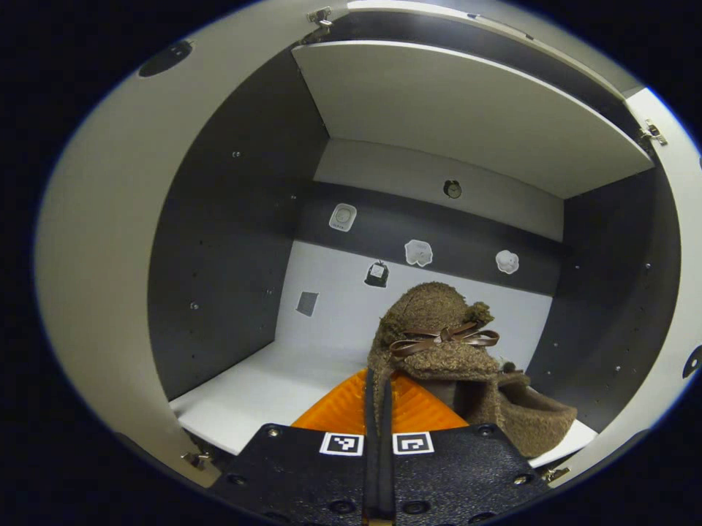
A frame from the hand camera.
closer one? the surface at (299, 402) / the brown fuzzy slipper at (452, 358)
the brown fuzzy slipper at (452, 358)

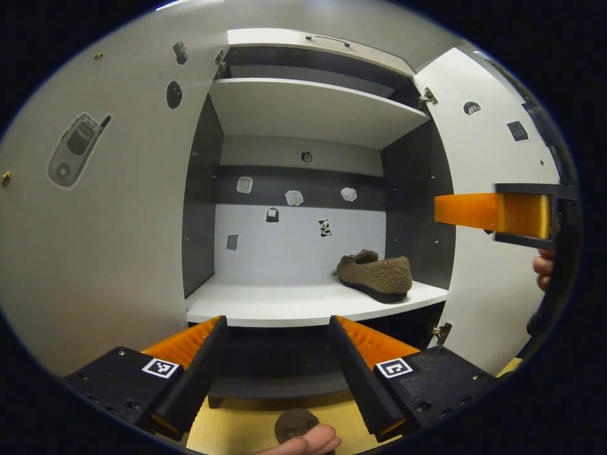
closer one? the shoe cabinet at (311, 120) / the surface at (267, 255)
the shoe cabinet at (311, 120)

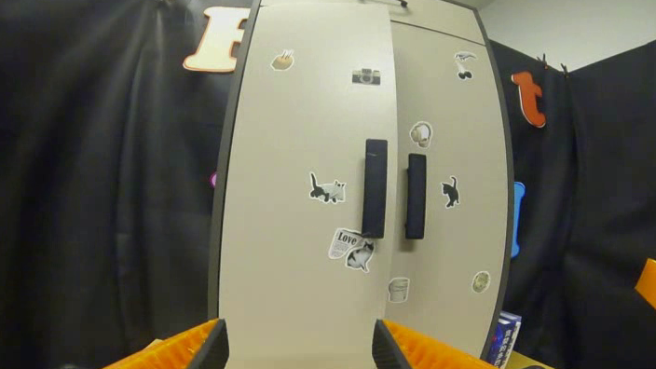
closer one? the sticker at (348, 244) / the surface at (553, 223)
the sticker at (348, 244)

